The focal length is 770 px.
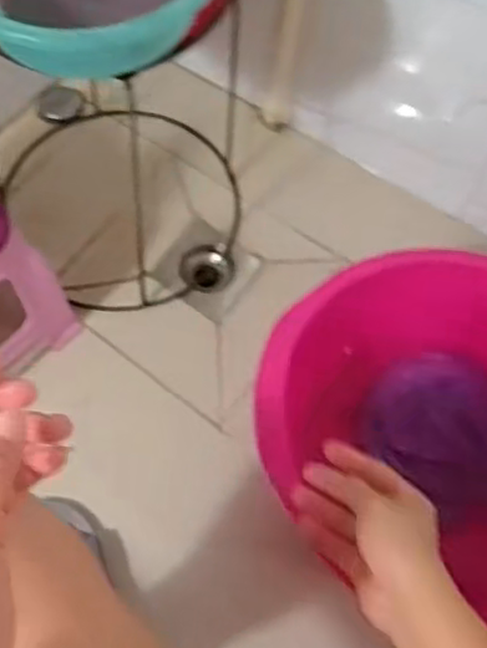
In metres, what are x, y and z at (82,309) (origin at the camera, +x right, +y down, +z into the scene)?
(-0.224, -0.021, 1.062)

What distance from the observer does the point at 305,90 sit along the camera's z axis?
113.9 centimetres

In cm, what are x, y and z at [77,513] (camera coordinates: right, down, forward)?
(-19.3, 21.3, 92.0)

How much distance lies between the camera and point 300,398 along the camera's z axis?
0.875m

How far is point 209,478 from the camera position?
3.317ft

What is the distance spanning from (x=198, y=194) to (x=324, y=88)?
24.6 cm

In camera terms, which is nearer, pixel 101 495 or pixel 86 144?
pixel 101 495

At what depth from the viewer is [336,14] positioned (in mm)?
987

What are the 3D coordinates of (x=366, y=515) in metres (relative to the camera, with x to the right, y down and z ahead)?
(0.082, 0.128, 0.579)

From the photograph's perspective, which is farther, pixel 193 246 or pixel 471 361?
pixel 193 246

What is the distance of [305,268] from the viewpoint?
3.805ft

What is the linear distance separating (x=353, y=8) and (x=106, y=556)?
736 mm

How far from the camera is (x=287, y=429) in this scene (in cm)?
84.2

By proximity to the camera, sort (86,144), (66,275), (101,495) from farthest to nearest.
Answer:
(86,144)
(66,275)
(101,495)

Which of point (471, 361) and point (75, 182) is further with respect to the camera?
point (75, 182)

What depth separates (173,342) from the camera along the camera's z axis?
3.514ft

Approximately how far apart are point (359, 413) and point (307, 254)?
0.854ft

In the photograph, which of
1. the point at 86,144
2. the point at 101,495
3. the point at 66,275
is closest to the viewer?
the point at 101,495

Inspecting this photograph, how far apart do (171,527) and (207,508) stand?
5.0 centimetres

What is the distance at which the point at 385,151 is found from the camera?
1136 millimetres

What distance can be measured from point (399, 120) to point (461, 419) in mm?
414

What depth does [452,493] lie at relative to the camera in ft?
3.229

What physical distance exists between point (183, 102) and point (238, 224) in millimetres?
278
